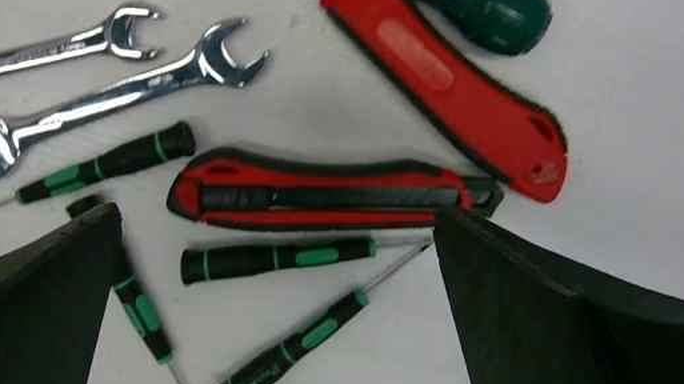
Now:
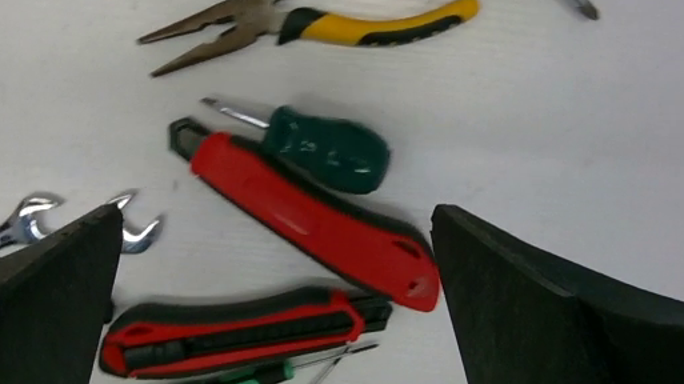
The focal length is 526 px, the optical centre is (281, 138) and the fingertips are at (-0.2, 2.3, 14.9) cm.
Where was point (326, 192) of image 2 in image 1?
[465, 52]
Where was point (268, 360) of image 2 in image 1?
[355, 230]
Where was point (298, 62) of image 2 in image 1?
out of view
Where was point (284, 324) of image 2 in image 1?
[383, 191]
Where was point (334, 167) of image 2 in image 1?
[484, 22]
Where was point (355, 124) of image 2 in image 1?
out of view
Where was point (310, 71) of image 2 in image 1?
out of view
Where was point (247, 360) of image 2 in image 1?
[334, 224]
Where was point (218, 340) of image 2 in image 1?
[307, 197]
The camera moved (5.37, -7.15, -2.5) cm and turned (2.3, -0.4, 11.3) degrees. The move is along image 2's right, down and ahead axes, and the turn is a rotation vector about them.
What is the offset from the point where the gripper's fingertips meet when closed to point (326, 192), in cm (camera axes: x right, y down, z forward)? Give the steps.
In image 1: (465, 52)
Lens distortion: small
Corrected for the turn = (465, 52) rotated by (-2.3, 0.4, -11.3) degrees = (450, 39)
Shift in y = 39 - 192 = -153 px
Pixels from centre = 39 - 138 = -99 px
Depth = (focal length × move down - pixels from centre × move ahead) / shift = (526 × (-7.15) - (-99) × (-2.5)) / (-153) = (-3760.9 - 247.5) / (-153) = -4008.4 / (-153) = 26.2 cm
Right of the camera = (x - centre x) × depth / focal length = (326 - 281) × 26.2 / 526 = 2.2 cm
Down from the camera = (y - centre y) × depth / focal length = (192 - 138) × 26.2 / 526 = 2.7 cm
From the fingertips = (right, down, depth) - fingertips = (2.2, 2.7, 26.2) - (-0.2, 2.3, 14.9) = (2.4, 0.4, 11.3) cm
Between the fingers? no
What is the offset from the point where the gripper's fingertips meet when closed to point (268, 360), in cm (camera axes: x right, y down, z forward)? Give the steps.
In image 1: (355, 230)
Lens distortion: small
Corrected for the turn = (355, 230) rotated by (-2.3, 0.4, -11.3) degrees = (378, 235)
Shift in y = 235 - 360 = -125 px
Pixels from centre = 235 - 138 = 97 px
Depth = (focal length × move down - pixels from centre × move ahead) / shift = (526 × (-7.15) - 97 × (-2.5)) / (-125) = (-3760.9 - (-242.5)) / (-125) = -3518.4 / (-125) = 28.1 cm
Right of the camera = (x - centre x) × depth / focal length = (268 - 281) × 28.1 / 526 = -0.7 cm
Down from the camera = (y - centre y) × depth / focal length = (360 - 138) × 28.1 / 526 = 11.9 cm
From the fingertips = (right, down, depth) - fingertips = (-0.7, 11.9, 28.1) - (-0.2, 2.3, 14.9) = (-0.5, 9.6, 13.2) cm
Between the fingers? no
